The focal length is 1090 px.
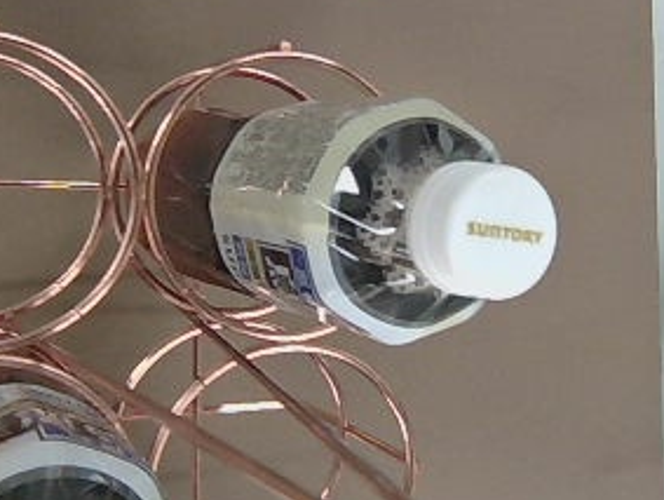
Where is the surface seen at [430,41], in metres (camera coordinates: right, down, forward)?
(0.047, -0.099, 0.513)

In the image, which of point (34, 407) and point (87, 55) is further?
point (87, 55)

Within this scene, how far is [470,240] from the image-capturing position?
26.0 cm

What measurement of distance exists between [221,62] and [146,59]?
1.29 inches

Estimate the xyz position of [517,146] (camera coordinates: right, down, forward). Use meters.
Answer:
(0.090, -0.050, 0.526)

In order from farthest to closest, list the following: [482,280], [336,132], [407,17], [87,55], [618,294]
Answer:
[618,294] > [407,17] > [87,55] > [336,132] > [482,280]

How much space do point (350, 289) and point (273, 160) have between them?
0.159 ft

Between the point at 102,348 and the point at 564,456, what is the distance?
23.0cm

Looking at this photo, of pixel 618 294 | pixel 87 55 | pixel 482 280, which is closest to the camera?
pixel 482 280

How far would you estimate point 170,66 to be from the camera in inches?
19.01

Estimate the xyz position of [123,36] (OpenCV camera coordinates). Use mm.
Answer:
(-90, -92, 477)

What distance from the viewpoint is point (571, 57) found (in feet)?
1.742

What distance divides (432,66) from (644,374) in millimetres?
189

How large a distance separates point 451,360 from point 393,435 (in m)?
0.045

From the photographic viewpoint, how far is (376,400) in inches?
20.20

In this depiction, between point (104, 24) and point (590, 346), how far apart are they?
0.276 m

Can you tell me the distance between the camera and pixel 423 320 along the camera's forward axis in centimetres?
29.5

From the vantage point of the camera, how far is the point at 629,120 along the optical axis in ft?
1.773

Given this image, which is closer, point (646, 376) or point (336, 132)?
point (336, 132)

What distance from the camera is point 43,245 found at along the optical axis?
473 millimetres

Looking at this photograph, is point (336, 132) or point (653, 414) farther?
point (653, 414)

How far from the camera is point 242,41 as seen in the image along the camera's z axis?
491 mm

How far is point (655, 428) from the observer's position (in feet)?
1.803
